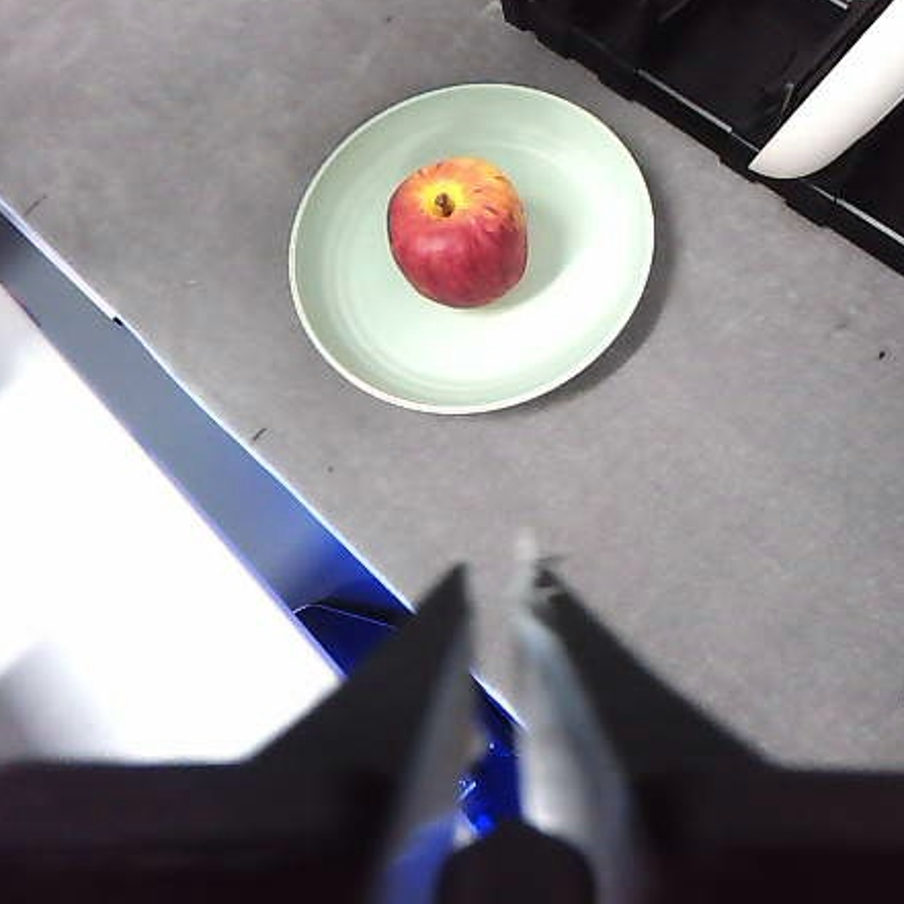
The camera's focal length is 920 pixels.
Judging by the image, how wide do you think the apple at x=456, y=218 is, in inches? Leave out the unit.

2.7

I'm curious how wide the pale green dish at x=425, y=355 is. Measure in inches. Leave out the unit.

7.7

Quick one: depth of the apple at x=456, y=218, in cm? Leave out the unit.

45.3

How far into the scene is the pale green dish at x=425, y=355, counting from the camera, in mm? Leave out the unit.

499

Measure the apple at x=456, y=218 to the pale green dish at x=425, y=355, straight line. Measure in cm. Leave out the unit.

8.2

